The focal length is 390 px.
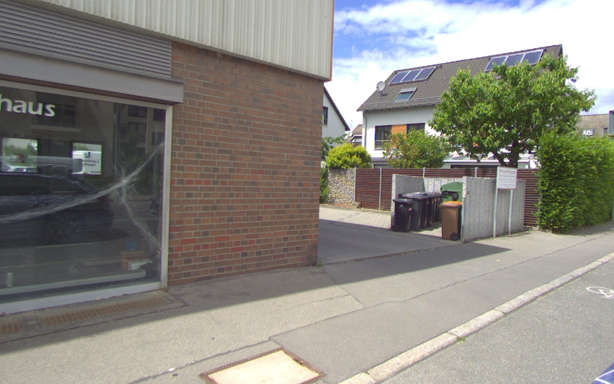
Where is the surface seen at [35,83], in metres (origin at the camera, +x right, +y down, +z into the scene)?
(-2.76, -1.06, 3.88)

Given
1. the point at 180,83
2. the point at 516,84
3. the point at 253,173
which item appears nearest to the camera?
the point at 180,83

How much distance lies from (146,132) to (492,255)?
703 cm

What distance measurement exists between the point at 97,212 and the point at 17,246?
6218 millimetres

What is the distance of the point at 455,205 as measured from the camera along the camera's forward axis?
10178mm

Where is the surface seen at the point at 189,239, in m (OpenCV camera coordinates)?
(-1.54, 0.59, 5.10)

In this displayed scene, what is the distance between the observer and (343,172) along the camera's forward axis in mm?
19465

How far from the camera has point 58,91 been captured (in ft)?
13.3

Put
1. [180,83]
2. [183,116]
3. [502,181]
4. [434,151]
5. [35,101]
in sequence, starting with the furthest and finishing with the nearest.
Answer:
[434,151], [502,181], [183,116], [180,83], [35,101]

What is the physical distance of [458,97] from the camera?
596 inches

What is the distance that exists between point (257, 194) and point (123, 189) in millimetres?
1866

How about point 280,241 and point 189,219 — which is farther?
point 280,241

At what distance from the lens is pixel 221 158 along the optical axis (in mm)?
5322

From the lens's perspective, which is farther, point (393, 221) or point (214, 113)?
point (393, 221)

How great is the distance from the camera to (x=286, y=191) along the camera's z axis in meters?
6.14

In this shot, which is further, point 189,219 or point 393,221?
point 393,221

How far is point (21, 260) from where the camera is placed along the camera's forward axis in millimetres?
5604

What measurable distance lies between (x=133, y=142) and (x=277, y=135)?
2122 mm

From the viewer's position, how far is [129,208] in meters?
4.58

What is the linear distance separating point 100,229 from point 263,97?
565cm

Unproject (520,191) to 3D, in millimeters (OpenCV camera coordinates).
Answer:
(6531, -33, 12314)

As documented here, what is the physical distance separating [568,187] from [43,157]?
16.8 m

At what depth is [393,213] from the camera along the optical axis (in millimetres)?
11769
